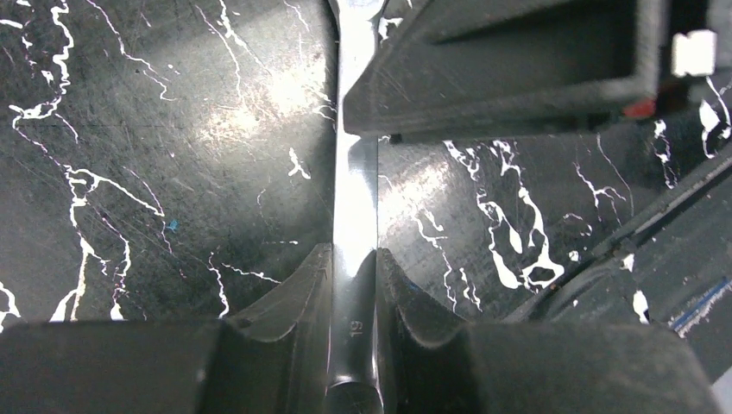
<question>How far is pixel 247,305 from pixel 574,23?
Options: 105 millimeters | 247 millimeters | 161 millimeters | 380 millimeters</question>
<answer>161 millimeters</answer>
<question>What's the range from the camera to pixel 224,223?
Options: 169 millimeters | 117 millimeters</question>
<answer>169 millimeters</answer>
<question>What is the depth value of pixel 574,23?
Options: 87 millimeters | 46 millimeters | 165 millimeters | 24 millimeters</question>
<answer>87 millimeters</answer>
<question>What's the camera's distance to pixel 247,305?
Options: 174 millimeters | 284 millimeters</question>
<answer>174 millimeters</answer>
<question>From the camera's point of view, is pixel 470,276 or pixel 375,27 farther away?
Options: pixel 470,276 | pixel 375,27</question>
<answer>pixel 470,276</answer>
